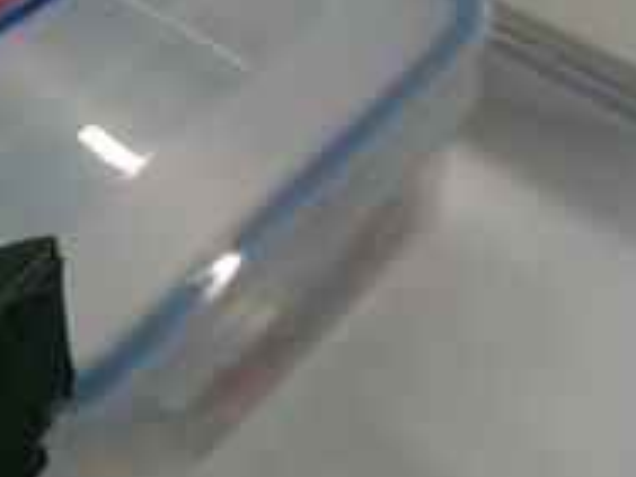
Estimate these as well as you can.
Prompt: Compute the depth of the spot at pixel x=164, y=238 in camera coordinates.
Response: 14.1 centimeters

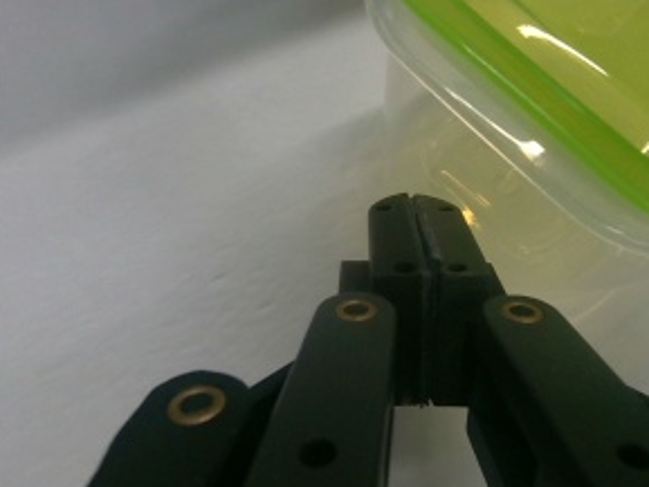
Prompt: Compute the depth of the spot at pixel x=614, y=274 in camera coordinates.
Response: 11.4 centimeters

